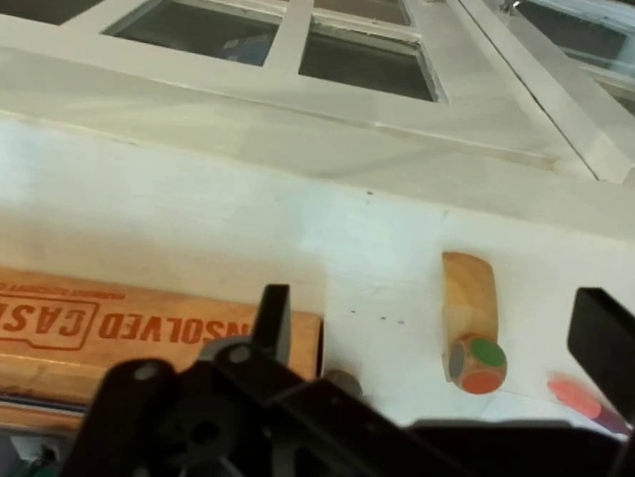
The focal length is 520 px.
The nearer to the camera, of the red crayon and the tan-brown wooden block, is the tan-brown wooden block.
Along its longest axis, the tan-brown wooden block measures 62 mm.
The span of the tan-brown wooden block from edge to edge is 24 mm.
